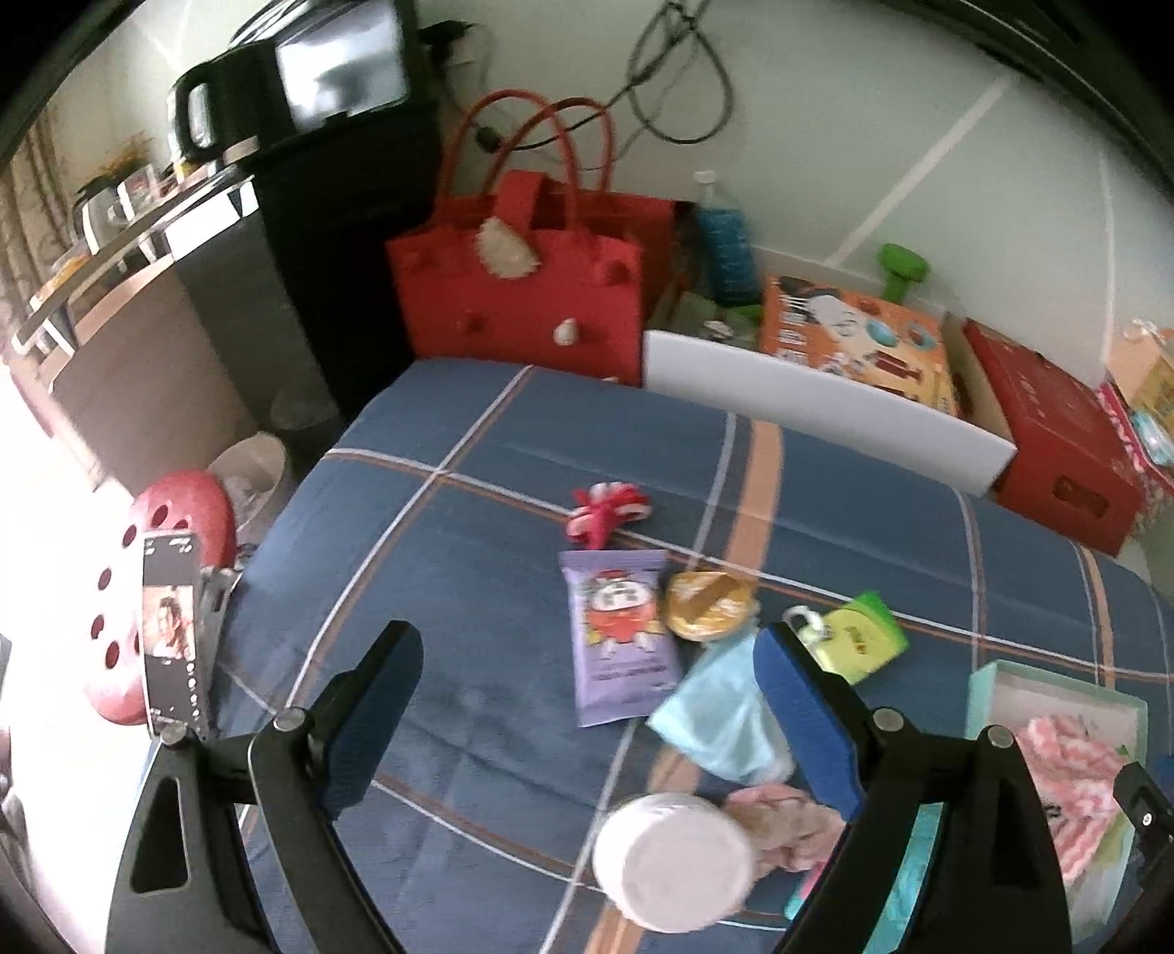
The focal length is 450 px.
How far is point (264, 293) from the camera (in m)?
0.388
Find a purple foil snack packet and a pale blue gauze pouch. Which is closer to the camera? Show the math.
Purple foil snack packet: at (625, 654), depth ≈ 24.5 cm
Pale blue gauze pouch: at (715, 720), depth ≈ 21.1 cm
Depths: 21.1 < 24.5
Closer: pale blue gauze pouch
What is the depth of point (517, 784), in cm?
21.5
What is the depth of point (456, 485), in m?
0.337
